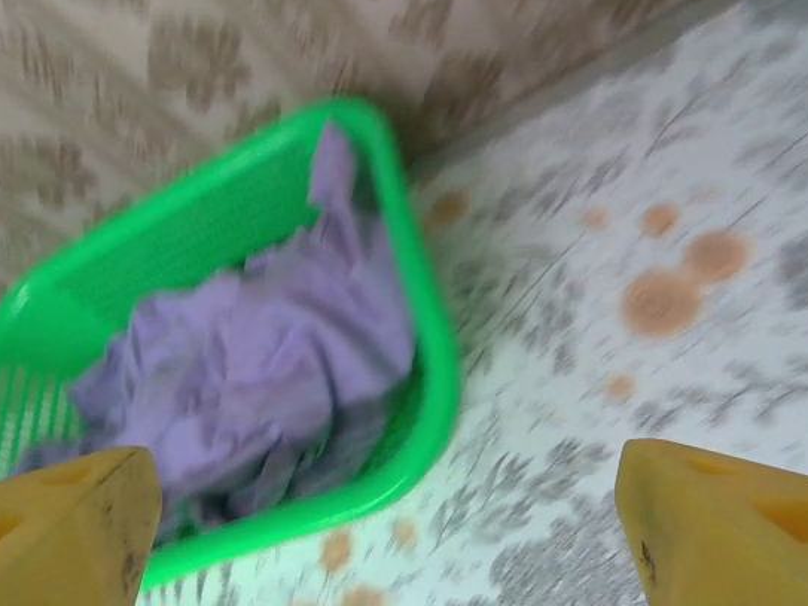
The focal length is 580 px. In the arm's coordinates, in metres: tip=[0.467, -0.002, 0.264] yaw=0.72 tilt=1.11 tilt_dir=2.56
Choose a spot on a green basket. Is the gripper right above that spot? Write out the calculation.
Green basket: pixel (238, 204)
Where the gripper would land: (631, 581)
Error right in the image ≈ -0.206 m
Error up in the image ≈ 0.252 m
Image right, in the arm's axes = (cos(yaw), sin(yaw)) = (cos(0.72), sin(0.72)) = (0.752, 0.659)
Image up, in the arm's axes = (-sin(yaw), cos(yaw)) = (-0.659, 0.752)
Move = error right × image right + error up × image up = -0.206 × (0.752, 0.659) + 0.252 × (-0.659, 0.752) = (-0.321, 0.054) m
New position = tip + move = (0.467, -0.002) + (-0.321, 0.054) = (0.146, 0.052) m
Distance to move = √((-0.321)² + 0.054²) = 0.326 m
Lined up (within 0.02 m)? 0.326 ≥ 0.02, so no
